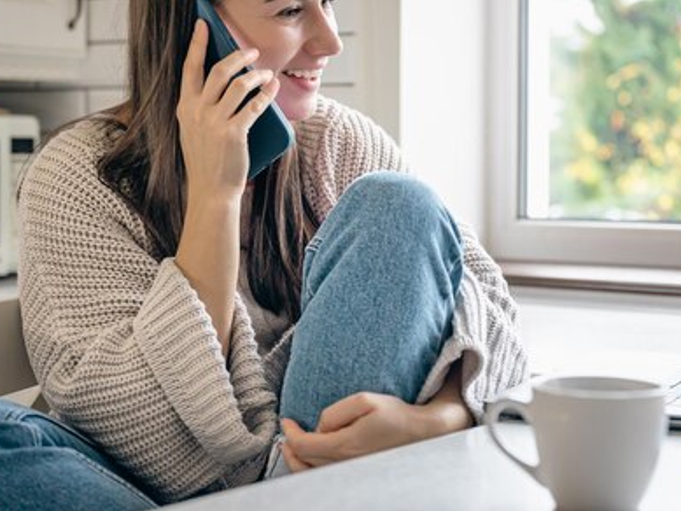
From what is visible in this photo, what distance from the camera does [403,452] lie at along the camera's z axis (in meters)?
0.87

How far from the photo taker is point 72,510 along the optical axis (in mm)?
1117

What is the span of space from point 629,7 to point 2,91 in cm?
122

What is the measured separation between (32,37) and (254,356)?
1.25 metres

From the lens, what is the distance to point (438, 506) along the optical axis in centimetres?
75

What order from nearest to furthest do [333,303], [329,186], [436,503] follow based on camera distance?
[436,503]
[333,303]
[329,186]

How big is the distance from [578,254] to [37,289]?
1191 mm

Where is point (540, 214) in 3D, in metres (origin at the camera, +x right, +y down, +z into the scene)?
(0.36, -0.07, 2.41)

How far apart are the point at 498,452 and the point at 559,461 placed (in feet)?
0.49

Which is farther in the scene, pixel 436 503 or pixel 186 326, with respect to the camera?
pixel 186 326

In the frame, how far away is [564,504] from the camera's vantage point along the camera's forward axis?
74 cm

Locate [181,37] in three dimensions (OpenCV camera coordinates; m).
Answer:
(-0.18, -0.24, 1.51)

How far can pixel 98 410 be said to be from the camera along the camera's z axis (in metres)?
1.32

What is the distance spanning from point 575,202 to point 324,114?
852mm

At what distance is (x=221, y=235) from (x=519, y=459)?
641 millimetres

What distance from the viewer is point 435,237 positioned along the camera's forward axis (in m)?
1.12

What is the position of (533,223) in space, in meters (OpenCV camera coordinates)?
(0.34, -0.06, 2.39)

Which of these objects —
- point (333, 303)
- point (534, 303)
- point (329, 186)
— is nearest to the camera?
point (333, 303)

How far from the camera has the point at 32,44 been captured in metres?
2.42

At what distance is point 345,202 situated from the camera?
114 centimetres

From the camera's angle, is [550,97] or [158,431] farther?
[550,97]

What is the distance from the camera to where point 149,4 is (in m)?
1.53

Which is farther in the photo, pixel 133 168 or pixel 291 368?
pixel 133 168
